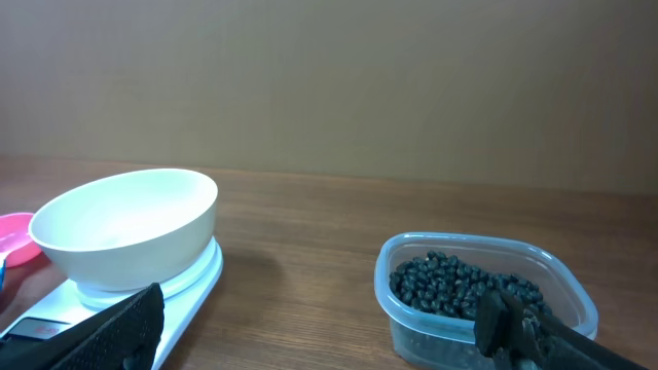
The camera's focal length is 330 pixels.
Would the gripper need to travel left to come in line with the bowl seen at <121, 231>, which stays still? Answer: Yes.
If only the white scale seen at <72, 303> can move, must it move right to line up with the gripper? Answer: Yes.
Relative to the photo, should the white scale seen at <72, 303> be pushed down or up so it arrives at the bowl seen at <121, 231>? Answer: Up.
